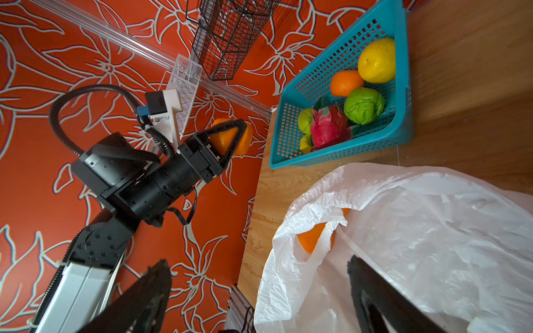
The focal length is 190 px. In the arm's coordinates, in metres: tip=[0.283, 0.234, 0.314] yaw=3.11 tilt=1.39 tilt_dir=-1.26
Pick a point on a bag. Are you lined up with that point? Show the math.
Bag: pixel (435, 228)
Where the gripper would land if lowered vertically: (493, 301)
Offset right in the picture ≈ -0.011 m
Offset up in the picture ≈ 0.080 m
Picture right, in the arm's axes = (cos(yaw), sin(yaw)) = (cos(3.11), sin(3.11)) = (-1.000, 0.032)
Picture up, in the arm's axes = (-sin(yaw), cos(yaw)) = (-0.032, -1.000)
Move = offset right × picture right + offset up × picture up = -0.011 × (-1.000, 0.032) + 0.080 × (-0.032, -1.000) = (0.008, -0.080) m
Goal = tip + move = (0.283, 0.234) + (0.008, -0.080) = (0.291, 0.154) m
Length of the move = √(0.008² + (-0.080)²) = 0.080 m
Lined up (within 0.02 m)? 0.080 ≥ 0.02, so no
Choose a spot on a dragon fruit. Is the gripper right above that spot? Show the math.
Dragon fruit: pixel (330, 124)
Where the gripper would land if lowered vertically: (493, 301)
Offset right in the picture ≈ -0.052 m
Offset up in the picture ≈ 0.292 m
Picture right, in the arm's axes = (cos(yaw), sin(yaw)) = (cos(3.11), sin(3.11)) = (-1.000, 0.032)
Picture up, in the arm's axes = (-sin(yaw), cos(yaw)) = (-0.032, -1.000)
Move = offset right × picture right + offset up × picture up = -0.052 × (-1.000, 0.032) + 0.292 × (-0.032, -1.000) = (0.043, -0.294) m
Goal = tip + move = (0.283, 0.234) + (0.043, -0.294) = (0.326, -0.060) m
Length of the move = √(0.043² + (-0.294)²) = 0.297 m
Lined up (within 0.02 m)? 0.297 ≥ 0.02, so no
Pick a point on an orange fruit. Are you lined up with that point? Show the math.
Orange fruit: pixel (347, 80)
Where the gripper would land if lowered vertically: (493, 301)
Offset right in the picture ≈ 0.013 m (as if seen from straight overhead; perspective puts the point's pixel left of the landing spot)
Offset up in the picture ≈ 0.376 m
Picture right, in the arm's axes = (cos(yaw), sin(yaw)) = (cos(3.11), sin(3.11)) = (-1.000, 0.032)
Picture up, in the arm's axes = (-sin(yaw), cos(yaw)) = (-0.032, -1.000)
Move = offset right × picture right + offset up × picture up = 0.013 × (-1.000, 0.032) + 0.376 × (-0.032, -1.000) = (-0.025, -0.376) m
Goal = tip + move = (0.283, 0.234) + (-0.025, -0.376) = (0.258, -0.142) m
Length of the move = √((-0.025)² + (-0.376)²) = 0.377 m
Lined up (within 0.02 m)? 0.377 ≥ 0.02, so no
